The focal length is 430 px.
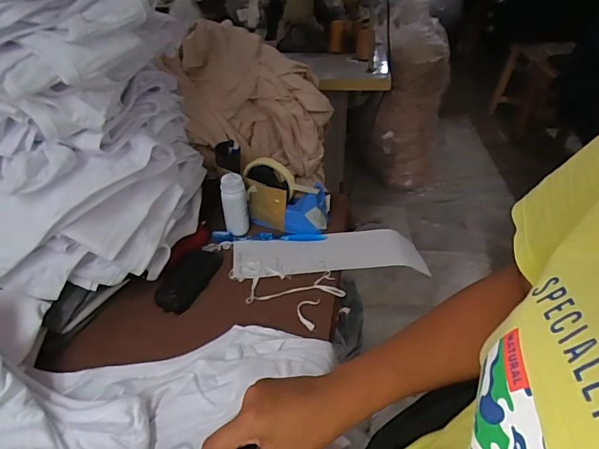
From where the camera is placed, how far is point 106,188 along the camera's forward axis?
48.5 centimetres

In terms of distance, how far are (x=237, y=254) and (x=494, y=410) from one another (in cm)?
49.0

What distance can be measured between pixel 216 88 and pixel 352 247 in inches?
13.73

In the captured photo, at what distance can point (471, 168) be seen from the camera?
2.121 metres

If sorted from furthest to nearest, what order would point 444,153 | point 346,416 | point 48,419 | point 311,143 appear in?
1. point 444,153
2. point 311,143
3. point 48,419
4. point 346,416

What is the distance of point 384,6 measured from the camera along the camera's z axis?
169.1cm

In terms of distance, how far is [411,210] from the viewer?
193.9 cm

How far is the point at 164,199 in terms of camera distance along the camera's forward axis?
0.558 metres

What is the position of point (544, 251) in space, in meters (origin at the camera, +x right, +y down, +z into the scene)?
(0.180, 0.020, 0.315)

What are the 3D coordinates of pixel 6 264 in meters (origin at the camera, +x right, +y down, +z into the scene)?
(-0.327, 0.044, 0.479)

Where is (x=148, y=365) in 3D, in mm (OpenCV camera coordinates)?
(-182, 171, 518)

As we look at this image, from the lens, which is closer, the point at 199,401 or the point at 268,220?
the point at 199,401

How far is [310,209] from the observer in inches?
26.49

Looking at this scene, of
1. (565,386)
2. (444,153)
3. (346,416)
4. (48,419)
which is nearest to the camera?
(565,386)

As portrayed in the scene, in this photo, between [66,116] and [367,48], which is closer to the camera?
[66,116]

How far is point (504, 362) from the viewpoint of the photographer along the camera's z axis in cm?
21.9

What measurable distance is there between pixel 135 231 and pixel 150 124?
0.140 meters

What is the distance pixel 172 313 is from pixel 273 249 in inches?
7.05

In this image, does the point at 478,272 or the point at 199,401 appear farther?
the point at 478,272

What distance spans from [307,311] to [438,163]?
1.650 m

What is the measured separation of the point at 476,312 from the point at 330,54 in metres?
1.257

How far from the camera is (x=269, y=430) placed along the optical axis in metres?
0.327

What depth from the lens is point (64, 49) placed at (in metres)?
0.404
